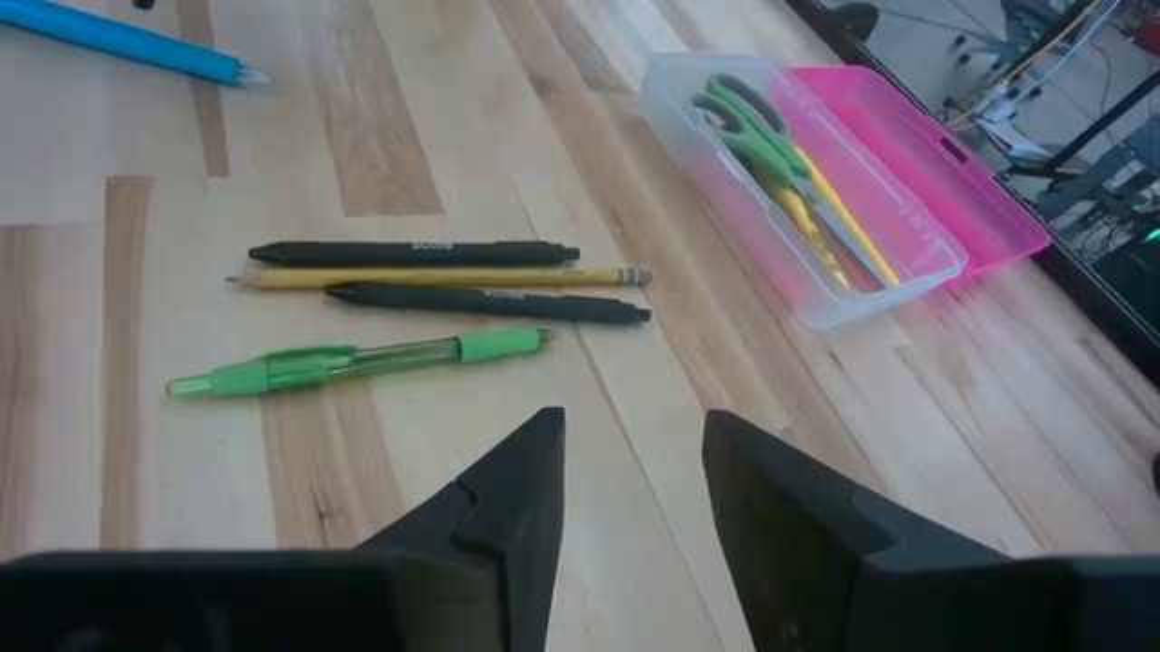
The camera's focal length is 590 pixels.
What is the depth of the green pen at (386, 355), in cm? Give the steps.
True size: about 14.0 cm
Endpoints: (167, 388), (549, 331)
Size in the image = sqrt((549 - 167)^2 + (388 - 331)^2) = 386 px
Depth = focal length * true size / size in the image = 590 * 14.0 / 386 = 21.4 cm
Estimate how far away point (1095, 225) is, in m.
2.752
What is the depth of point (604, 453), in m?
0.240
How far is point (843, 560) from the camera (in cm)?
6.0
